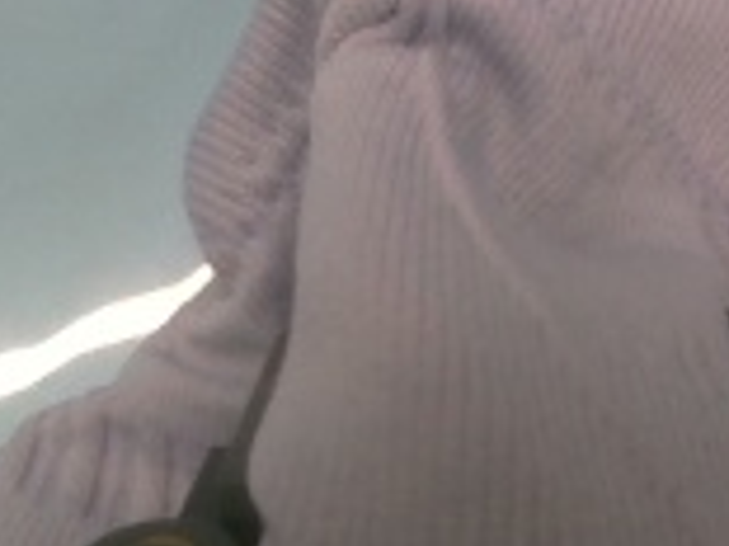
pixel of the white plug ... No white plug in view
the pale lilac ribbed knit cloth at [571, 473] to the spot at [148, 232] straight line ... 6.4 centimetres
the spot at [119, 30] distance from lens ... 12.5 centimetres
depth reading for the spot at [204, 115] ... 11.6 centimetres
